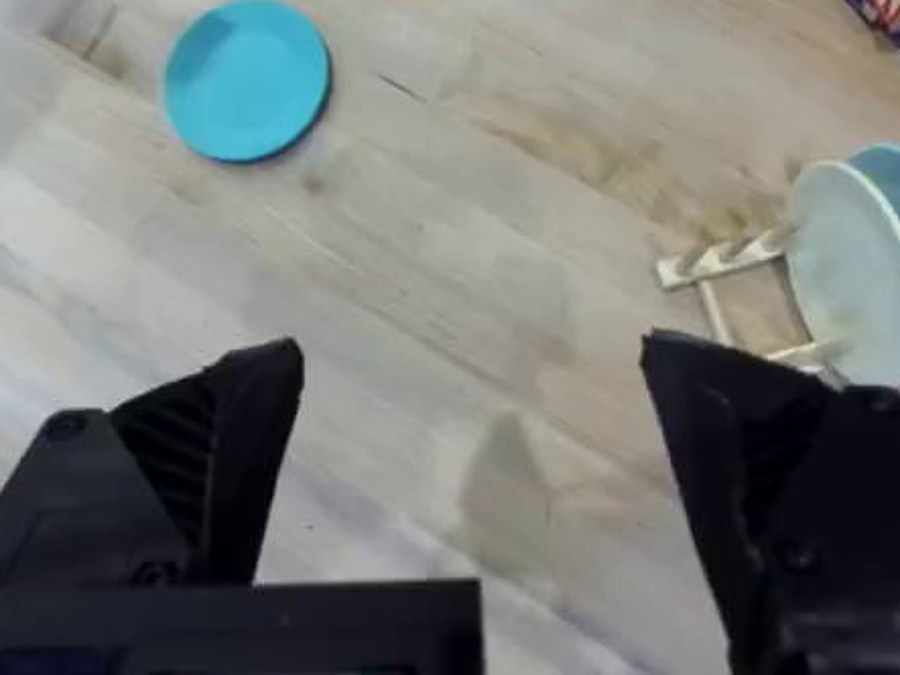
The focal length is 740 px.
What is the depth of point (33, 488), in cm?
12.4
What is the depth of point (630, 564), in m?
0.414
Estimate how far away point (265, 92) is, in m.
0.493
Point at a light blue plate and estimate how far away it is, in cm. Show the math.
Pixel: (248, 57)
Opposite edges: (165, 80), (328, 80)
Span in the image = 328 - 165 = 163 px
True span ≈ 11.4 cm
Depth = focal length × true span / span in the image = 740 × 11.4 / 163 = 51.8 cm
